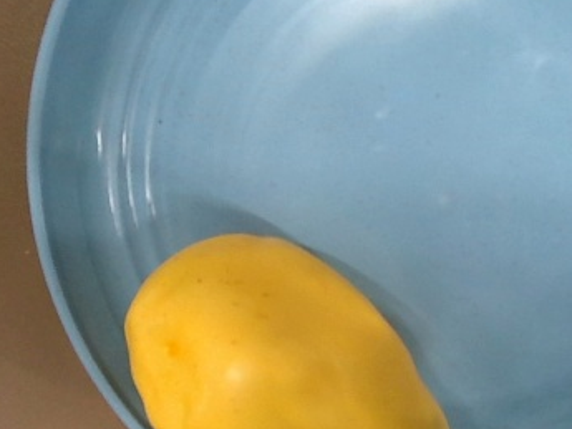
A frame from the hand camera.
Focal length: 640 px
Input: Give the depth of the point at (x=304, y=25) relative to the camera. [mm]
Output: about 160 millimetres
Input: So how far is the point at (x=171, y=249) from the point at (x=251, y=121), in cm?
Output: about 4.0 centimetres
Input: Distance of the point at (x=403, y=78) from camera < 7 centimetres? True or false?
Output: false
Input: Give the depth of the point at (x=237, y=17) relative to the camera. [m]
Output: about 0.161 metres
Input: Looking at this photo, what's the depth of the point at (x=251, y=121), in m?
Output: about 0.167 metres
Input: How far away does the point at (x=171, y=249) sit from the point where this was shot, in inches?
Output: about 6.9 inches
